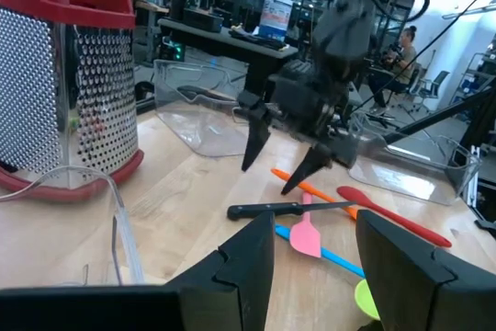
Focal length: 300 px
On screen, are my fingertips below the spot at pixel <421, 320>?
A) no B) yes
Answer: A)
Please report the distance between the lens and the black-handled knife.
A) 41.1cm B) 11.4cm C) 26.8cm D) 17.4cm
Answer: A)
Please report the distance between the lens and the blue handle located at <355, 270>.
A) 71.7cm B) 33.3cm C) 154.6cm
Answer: B)
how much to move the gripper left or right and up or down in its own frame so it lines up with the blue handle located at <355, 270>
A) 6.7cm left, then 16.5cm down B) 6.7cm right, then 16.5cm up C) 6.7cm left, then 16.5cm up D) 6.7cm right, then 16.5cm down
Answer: D)
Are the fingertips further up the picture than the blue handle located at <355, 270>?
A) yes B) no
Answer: A)
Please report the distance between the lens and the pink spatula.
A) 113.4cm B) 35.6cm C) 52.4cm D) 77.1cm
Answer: B)
